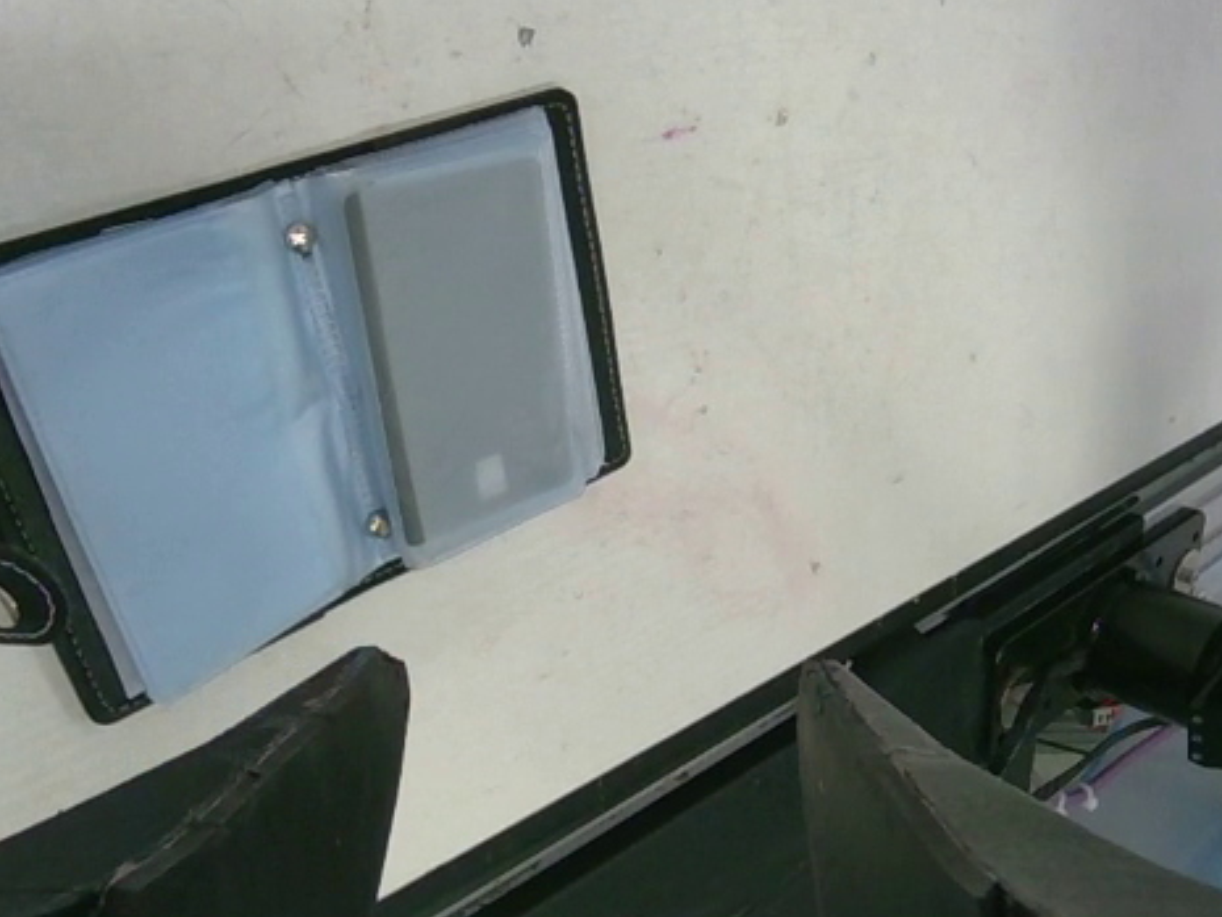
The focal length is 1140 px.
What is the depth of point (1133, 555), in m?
0.57
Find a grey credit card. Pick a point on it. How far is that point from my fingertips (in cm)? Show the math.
Where the fingertips would meet: pixel (596, 679), depth ≈ 14.9 cm
Grey credit card: pixel (442, 227), depth ≈ 26.0 cm
Ahead = object depth - fingertip depth = 26.0 - 14.9 = 11.1 cm
Right of the fingertips ≈ -3.9 cm
Down from the fingertips ≈ -9.1 cm
Distance = sqrt(ahead^2 + right^2 + down^2) = sqrt(11.1^2 + (-3.9)^2 + (-9.1)^2) = 14.9 cm
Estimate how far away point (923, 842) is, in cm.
8.6
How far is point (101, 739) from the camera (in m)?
0.26
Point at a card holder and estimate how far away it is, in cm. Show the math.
Location: (274, 377)
Opposite edges: (196, 192), (315, 614)
Span in pixels = sqrt((315 - 196)^2 + (614 - 192)^2) = 438 px
True span ≈ 9.8 cm
Distance = focal length * true span / span in pixels = 1140 * 9.8 / 438 = 25.5 cm
